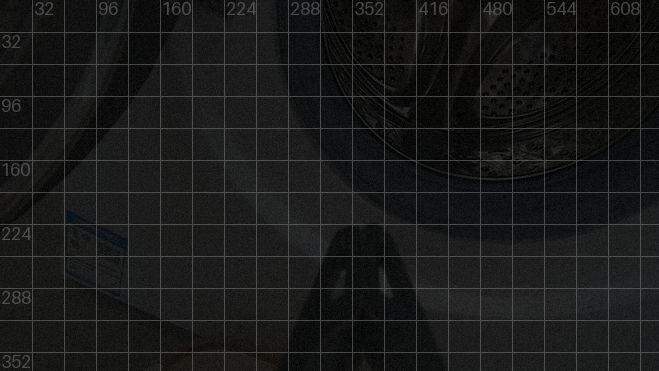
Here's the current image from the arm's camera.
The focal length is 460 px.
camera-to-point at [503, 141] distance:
0.734 m
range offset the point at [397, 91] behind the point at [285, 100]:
0.385 m
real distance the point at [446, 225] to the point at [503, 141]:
0.384 m
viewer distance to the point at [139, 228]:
0.483 m
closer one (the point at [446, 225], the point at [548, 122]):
the point at [446, 225]
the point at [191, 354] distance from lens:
0.425 m
